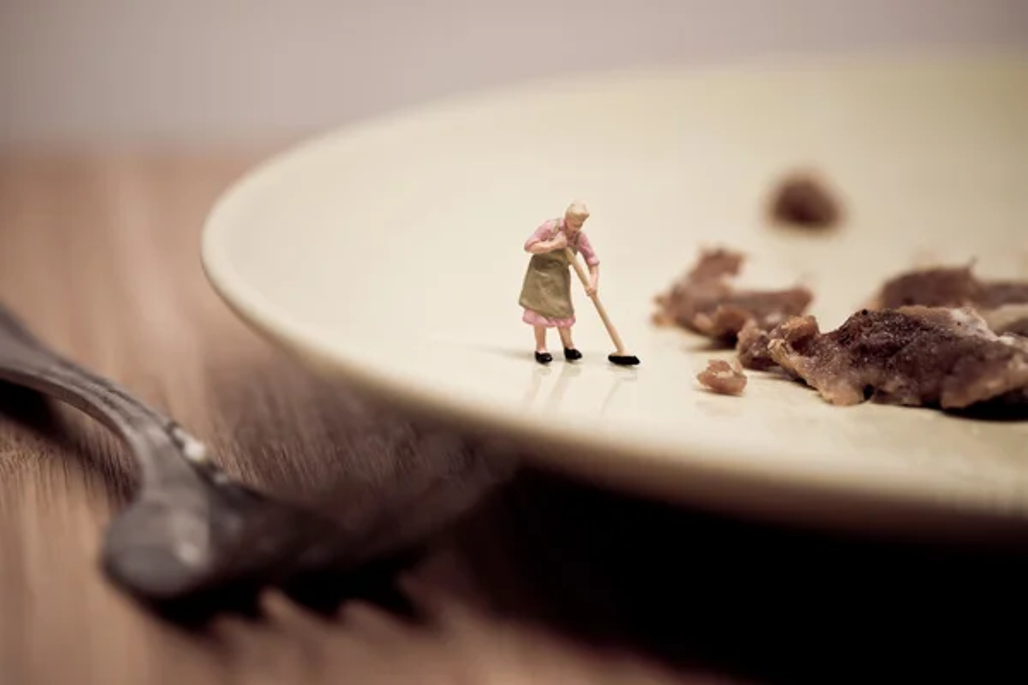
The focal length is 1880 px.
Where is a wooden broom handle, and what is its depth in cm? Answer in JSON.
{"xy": [597, 302], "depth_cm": 19.9}
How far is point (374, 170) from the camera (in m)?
0.259
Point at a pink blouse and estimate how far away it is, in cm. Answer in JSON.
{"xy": [554, 230], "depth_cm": 20.0}
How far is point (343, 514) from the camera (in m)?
0.173
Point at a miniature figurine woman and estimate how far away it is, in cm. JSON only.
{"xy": [555, 279], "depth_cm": 20.1}
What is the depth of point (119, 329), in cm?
26.7
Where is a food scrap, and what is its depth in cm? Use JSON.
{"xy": [725, 300], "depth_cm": 23.0}
